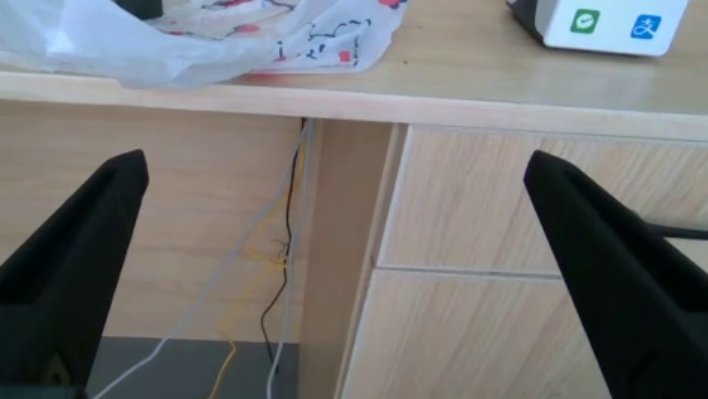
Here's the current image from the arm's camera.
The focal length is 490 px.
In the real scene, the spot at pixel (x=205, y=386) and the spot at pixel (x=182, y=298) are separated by 20.4 centimetres, point to point.
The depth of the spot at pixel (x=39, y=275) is 8.1 centimetres.
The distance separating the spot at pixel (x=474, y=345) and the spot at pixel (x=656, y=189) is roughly 19.8 centimetres.
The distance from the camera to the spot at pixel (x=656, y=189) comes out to 37.2 centimetres.
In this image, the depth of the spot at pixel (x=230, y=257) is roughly 99.7 centimetres.
